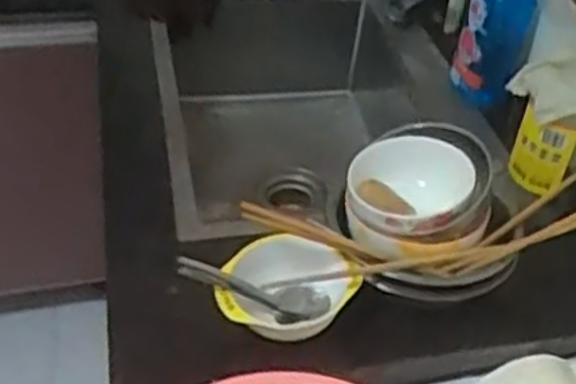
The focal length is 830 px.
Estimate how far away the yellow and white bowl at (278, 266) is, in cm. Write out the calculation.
Endpoints: (327, 246), (254, 332)
Physical span ≈ 11.0 cm
Apparent span = √((327 − 254)² + (332 − 246)²) = 113 px
Distance from the camera = focal length × physical span / apparent span = 830 × 11.0 / 113 = 80.8 cm
